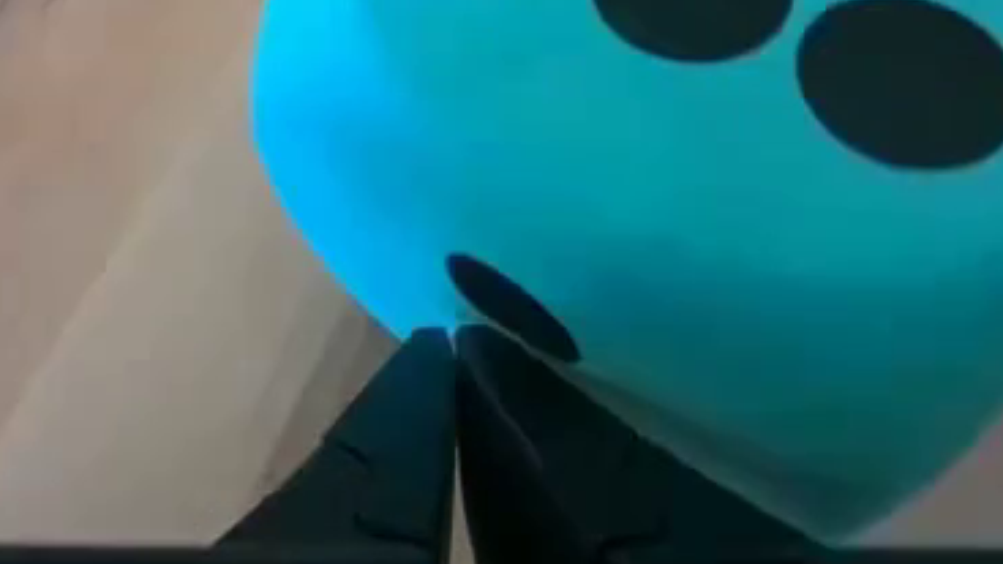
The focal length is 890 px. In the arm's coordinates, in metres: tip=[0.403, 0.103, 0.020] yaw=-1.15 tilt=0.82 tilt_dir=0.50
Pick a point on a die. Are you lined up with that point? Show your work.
Die: pixel (745, 36)
Where the gripper would land if it went straight down: (456, 357)
Error right in the image ~ 0.027 m
Error up in the image ~ 0.017 m
Image right, in the arm's axes = (cos(yaw), sin(yaw)) = (cos(-1.15), sin(-1.15)) = (0.408, -0.913)
Image up, in the arm's axes = (-sin(yaw), cos(yaw)) = (0.913, 0.408)
Move = error right * image right + error up * image up = 0.027 * (0.408, -0.913) + 0.017 * (0.913, 0.408) = (0.027, -0.018) m
Target = tip + move = (0.403, 0.103) + (0.027, -0.018) = (0.430, 0.085) m
Distance to move = sqrt(0.027**2 + (-0.018)**2) = 0.032 m
Lined up (within 0.02 m)? 0.032 >= 0.02, so no
